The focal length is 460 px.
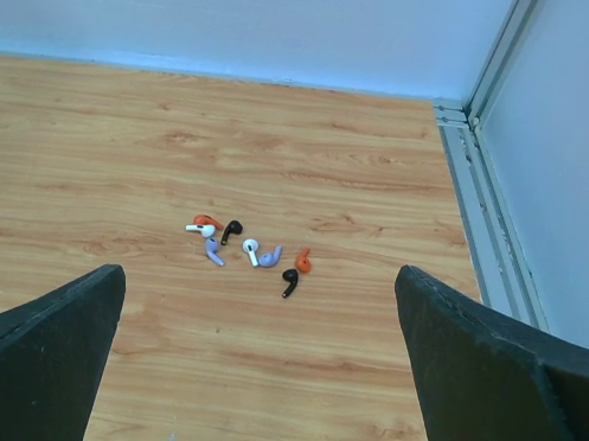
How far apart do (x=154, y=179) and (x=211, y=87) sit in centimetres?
21.0

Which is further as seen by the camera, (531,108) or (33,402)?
(531,108)

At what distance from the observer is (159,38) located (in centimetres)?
70.0

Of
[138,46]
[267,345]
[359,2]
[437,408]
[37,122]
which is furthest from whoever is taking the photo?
[138,46]

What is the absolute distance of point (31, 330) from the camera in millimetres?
93

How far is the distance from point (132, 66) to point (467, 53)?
1.693 ft

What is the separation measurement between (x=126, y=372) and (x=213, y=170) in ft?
0.882

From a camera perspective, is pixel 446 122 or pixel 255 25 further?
pixel 446 122

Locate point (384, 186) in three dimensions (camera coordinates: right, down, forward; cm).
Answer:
(11.4, -4.3, 59.0)

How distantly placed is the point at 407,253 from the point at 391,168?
0.139m

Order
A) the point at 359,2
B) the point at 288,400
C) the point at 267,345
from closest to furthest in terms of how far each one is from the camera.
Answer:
the point at 288,400 < the point at 267,345 < the point at 359,2

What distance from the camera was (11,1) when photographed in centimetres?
66.2

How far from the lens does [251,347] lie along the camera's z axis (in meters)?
0.428

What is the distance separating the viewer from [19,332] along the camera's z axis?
89 mm

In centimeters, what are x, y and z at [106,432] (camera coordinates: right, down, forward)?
(-15.2, 17.1, 36.6)

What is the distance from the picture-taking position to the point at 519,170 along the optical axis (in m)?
0.632

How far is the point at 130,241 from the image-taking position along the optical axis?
0.491m

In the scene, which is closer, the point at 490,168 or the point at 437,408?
the point at 437,408

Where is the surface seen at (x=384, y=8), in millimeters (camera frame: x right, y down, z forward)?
(128, -301, 655)

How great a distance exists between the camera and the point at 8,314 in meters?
0.098

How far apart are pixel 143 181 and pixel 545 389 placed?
1.745ft

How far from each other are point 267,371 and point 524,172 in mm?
435

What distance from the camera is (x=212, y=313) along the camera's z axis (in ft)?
1.464
